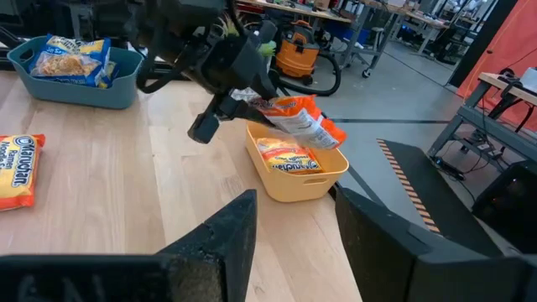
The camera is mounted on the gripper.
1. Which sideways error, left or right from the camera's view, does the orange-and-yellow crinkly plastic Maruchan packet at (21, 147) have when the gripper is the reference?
Left
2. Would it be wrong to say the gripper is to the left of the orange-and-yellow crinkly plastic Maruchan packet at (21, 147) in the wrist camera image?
Yes
